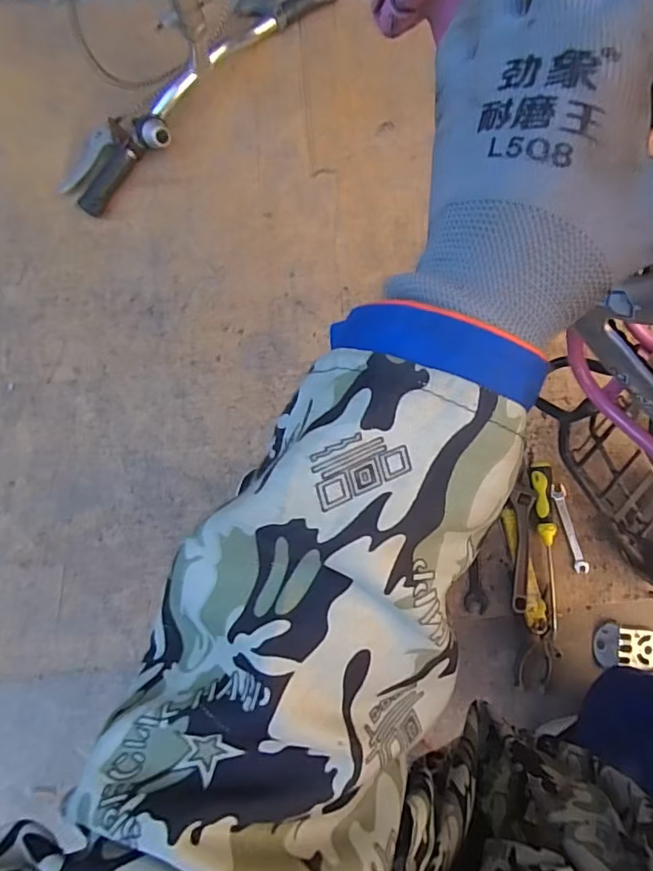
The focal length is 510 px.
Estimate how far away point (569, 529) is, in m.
0.761
